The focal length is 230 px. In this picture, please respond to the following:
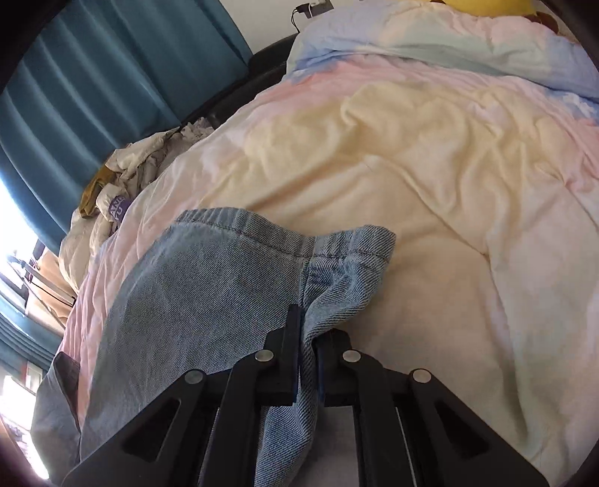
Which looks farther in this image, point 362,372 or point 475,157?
point 475,157

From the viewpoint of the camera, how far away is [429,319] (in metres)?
0.100

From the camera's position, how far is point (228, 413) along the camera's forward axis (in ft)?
0.156

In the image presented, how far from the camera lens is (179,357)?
0.417 feet

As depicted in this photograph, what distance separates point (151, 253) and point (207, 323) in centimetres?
10.0

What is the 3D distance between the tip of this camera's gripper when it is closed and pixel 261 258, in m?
0.041

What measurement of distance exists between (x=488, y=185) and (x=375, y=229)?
0.096 m

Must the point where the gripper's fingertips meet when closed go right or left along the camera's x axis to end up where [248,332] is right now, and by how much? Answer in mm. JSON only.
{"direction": "left", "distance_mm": 31}

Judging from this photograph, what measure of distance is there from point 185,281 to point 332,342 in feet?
0.363

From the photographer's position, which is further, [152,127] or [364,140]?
[152,127]

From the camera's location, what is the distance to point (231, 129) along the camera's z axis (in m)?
0.291

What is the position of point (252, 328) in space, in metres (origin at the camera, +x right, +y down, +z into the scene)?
(-0.028, 0.042, 0.117)

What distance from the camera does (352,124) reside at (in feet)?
0.601

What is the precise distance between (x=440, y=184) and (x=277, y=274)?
124 millimetres

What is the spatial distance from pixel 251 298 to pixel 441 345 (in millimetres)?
104

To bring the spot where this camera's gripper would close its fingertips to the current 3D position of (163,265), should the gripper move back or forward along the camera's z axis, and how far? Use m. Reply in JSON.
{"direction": "forward", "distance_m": 0.023}

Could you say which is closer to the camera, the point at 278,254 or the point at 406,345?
the point at 406,345

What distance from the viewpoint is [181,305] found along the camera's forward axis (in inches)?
5.43

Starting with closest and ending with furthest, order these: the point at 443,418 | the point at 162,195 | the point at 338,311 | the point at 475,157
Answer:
1. the point at 443,418
2. the point at 338,311
3. the point at 475,157
4. the point at 162,195

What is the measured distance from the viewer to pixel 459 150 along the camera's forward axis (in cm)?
13.3

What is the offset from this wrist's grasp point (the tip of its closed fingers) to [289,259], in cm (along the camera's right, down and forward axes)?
(-0.9, -3.2, -0.1)

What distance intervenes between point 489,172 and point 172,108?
143.9 centimetres

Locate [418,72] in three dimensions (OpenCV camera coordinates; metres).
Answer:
(0.174, -0.273, 0.237)

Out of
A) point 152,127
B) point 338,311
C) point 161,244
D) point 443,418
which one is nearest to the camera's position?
point 443,418

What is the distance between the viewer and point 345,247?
0.115 meters

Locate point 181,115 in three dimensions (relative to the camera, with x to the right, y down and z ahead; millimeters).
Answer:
(-715, -791, 1022)

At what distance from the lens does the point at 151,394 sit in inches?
4.89
